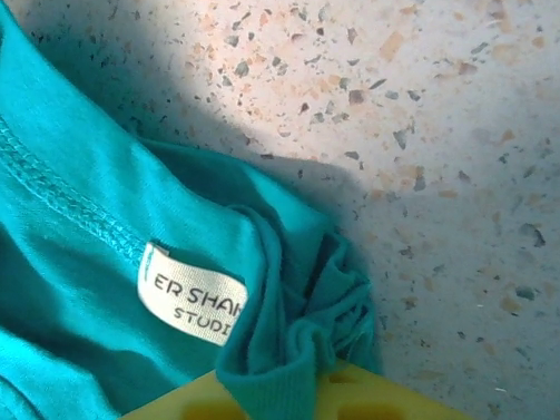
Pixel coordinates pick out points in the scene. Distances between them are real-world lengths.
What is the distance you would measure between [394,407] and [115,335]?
0.216 feet

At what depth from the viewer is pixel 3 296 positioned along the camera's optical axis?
0.111 meters

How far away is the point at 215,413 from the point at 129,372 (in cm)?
3.9

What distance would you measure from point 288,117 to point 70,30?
0.080m

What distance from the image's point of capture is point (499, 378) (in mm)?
79

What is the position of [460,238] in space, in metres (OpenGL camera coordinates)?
(0.033, -0.005, -0.080)

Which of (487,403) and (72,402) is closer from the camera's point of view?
(487,403)

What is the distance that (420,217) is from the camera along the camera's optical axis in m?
0.083

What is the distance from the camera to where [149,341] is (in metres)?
0.100

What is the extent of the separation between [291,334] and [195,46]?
0.238 ft

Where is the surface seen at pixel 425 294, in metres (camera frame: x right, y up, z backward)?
(0.029, -0.017, -0.084)

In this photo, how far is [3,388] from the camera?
10.7 centimetres

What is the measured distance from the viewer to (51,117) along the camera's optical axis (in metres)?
0.105

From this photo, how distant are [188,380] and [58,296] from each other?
0.038 meters

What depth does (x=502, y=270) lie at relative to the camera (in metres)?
0.077

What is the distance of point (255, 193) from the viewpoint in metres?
0.094

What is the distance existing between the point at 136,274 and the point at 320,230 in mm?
45

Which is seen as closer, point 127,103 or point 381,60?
point 381,60

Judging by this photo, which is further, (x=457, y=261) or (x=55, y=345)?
(x=55, y=345)

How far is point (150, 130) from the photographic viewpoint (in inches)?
4.65

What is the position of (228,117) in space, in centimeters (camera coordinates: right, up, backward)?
(-1.2, 2.2, -10.4)
